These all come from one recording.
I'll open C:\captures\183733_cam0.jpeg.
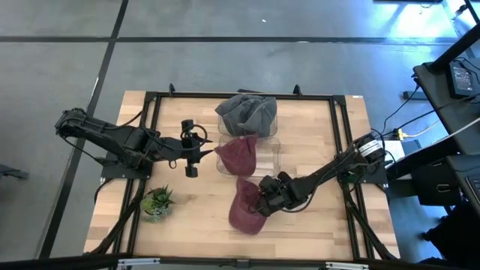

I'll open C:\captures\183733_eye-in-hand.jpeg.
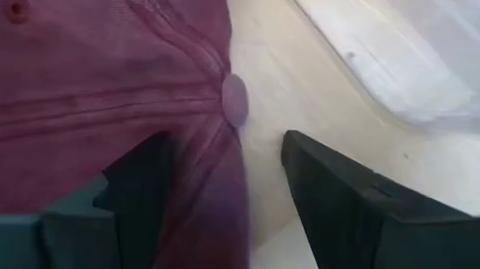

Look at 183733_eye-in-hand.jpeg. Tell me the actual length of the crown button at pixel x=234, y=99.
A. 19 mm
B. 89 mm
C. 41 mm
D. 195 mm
A
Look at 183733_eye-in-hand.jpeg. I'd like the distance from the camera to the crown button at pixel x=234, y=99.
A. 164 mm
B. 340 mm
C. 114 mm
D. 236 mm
C
